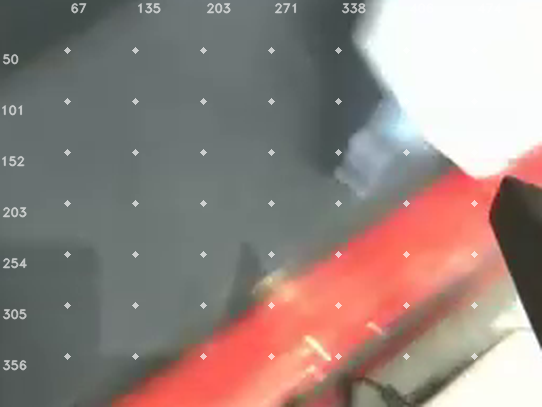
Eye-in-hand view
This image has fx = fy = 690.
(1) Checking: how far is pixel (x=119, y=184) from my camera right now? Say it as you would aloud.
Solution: twenty-eight centimetres
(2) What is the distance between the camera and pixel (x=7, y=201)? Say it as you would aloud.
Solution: twenty-eight centimetres
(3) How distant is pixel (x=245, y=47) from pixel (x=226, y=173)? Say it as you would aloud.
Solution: six centimetres
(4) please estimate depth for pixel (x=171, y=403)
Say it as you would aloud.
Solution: twenty-six centimetres
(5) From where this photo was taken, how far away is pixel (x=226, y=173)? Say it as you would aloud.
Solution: twenty-eight centimetres
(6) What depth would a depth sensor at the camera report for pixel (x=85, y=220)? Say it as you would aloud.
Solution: twenty-seven centimetres
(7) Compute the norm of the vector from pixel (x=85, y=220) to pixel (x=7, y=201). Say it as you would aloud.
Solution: three centimetres
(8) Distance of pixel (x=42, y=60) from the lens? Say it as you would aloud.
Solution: thirty centimetres
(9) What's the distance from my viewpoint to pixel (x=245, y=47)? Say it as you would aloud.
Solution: thirty centimetres
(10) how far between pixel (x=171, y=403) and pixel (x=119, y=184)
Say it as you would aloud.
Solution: nine centimetres
